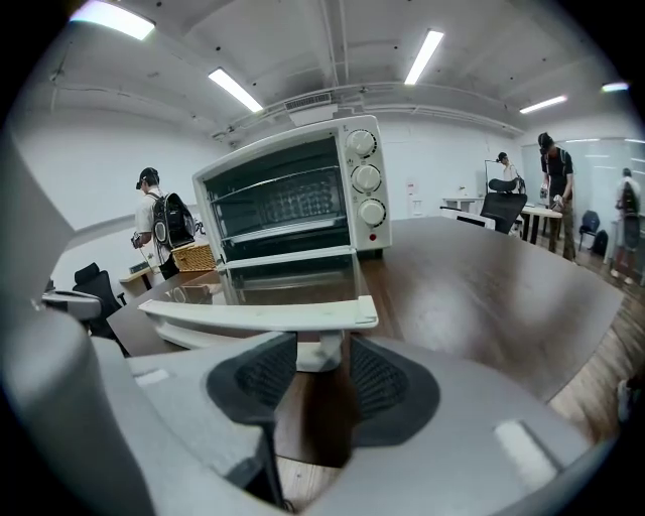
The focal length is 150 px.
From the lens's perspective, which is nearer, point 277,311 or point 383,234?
point 277,311

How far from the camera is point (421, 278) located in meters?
0.208

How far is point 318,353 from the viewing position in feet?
0.348

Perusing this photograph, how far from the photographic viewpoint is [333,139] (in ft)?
0.803

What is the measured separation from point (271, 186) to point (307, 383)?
0.546m

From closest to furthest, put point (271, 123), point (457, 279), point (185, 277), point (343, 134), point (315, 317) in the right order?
1. point (315, 317)
2. point (457, 279)
3. point (343, 134)
4. point (185, 277)
5. point (271, 123)

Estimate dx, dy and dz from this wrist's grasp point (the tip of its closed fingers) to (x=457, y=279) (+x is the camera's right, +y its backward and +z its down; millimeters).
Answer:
(205, -75, -23)

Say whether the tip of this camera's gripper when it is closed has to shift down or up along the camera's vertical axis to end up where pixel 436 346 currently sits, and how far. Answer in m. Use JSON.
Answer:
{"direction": "down", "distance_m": 0.023}

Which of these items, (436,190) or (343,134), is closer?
(343,134)

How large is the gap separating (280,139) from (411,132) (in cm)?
433.6

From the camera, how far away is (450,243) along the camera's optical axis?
0.316 metres

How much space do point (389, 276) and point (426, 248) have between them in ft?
0.543

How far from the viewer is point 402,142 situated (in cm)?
283.8

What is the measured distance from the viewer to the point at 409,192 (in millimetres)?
3215

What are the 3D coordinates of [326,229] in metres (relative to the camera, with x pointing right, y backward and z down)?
(0.006, -0.317, -0.064)

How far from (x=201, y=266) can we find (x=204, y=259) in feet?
0.153

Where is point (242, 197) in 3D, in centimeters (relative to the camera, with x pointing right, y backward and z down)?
(-25.4, -42.9, -19.7)

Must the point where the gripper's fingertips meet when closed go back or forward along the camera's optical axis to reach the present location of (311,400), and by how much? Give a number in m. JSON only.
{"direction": "back", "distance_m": 0.020}

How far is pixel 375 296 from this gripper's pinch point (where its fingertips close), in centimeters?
11.4

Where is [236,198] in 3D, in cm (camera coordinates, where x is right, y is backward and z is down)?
(-25.9, -40.3, -18.4)

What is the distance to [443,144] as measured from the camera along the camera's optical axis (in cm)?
263.4

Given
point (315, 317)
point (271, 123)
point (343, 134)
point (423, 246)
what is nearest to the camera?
point (315, 317)

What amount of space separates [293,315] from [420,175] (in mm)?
4288

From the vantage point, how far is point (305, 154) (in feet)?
0.960

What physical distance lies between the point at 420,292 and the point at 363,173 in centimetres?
20.4

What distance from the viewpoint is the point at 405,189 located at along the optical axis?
3209 millimetres

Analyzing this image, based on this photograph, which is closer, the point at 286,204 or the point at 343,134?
the point at 343,134
